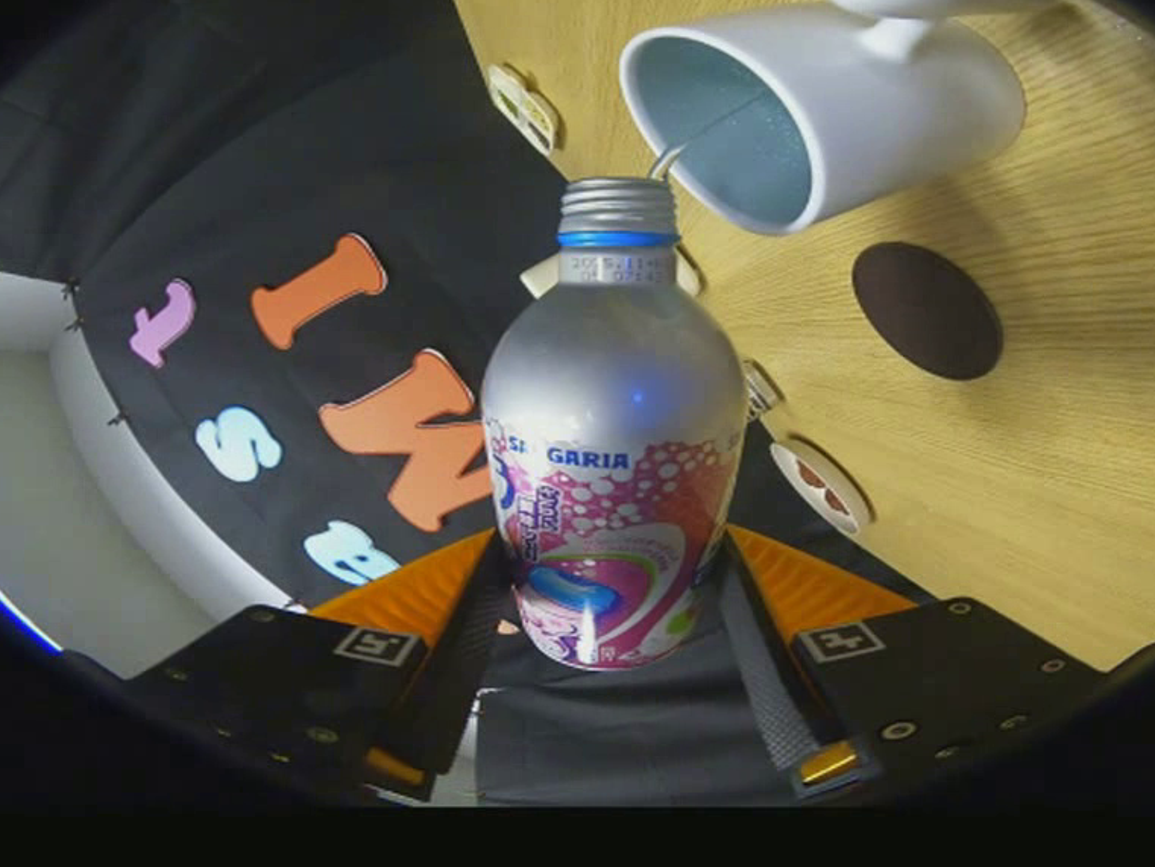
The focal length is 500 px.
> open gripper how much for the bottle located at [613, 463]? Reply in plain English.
Side to side, the width of the bottle located at [613, 463] is about 5.7 cm.
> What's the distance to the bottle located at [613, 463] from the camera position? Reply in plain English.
From the lens, the bottle located at [613, 463] is about 9.4 cm away.
